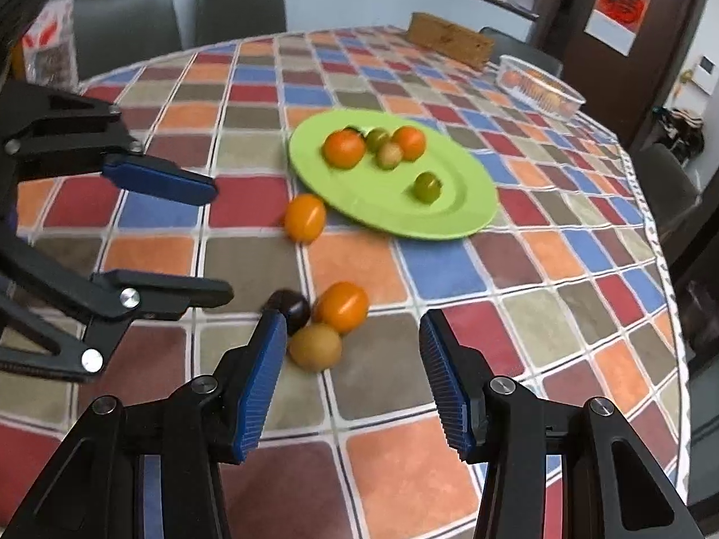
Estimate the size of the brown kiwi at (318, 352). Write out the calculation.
Actual span ~ 2.7 cm
Endpoints: (300, 329), (331, 367)
Apparent span = sqrt((331 - 300)**2 + (367 - 329)**2) = 49 px
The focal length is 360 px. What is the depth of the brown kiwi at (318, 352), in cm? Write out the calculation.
Distance from the camera = focal length * actual span / apparent span = 360 * 2.7 / 49 = 19.8 cm
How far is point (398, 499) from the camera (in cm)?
14.5
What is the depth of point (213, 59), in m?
0.531
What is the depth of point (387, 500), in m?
0.143
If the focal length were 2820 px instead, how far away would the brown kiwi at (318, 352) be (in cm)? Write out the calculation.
Distance from the camera = focal length * actual span / apparent span = 2820 * 2.7 / 49 = 155.4 cm
